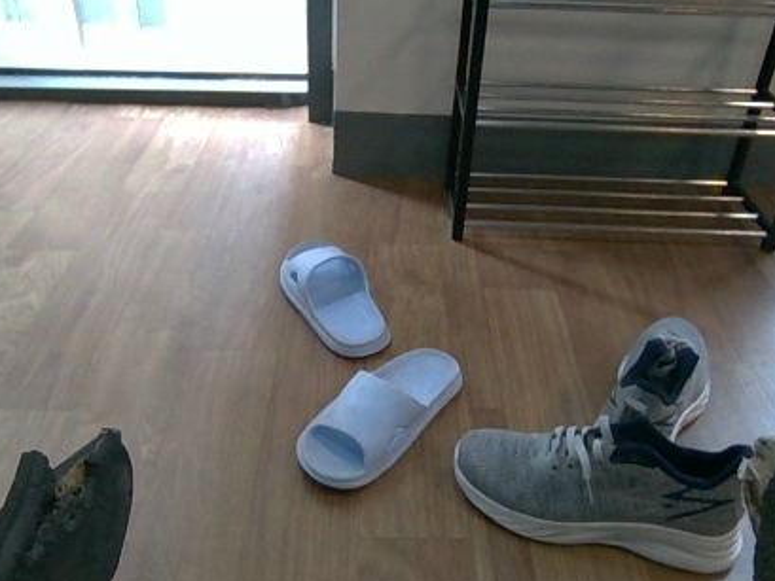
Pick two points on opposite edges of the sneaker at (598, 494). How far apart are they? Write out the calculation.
Actual span ≈ 11.3 cm
Opposite edges: (589, 543), (613, 424)
Span in the image = √((613 − 589)² + (543 − 424)²) = 121 px
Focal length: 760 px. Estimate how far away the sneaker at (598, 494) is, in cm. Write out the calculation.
Distance from the camera = focal length × actual span / span in the image = 760 × 11.3 / 121 = 71.0 cm
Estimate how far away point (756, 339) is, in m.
0.984
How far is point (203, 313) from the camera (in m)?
1.042
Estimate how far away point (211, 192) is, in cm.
139.8
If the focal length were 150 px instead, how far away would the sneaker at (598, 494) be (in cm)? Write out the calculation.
Distance from the camera = focal length × actual span / span in the image = 150 × 11.3 / 121 = 14.0 cm
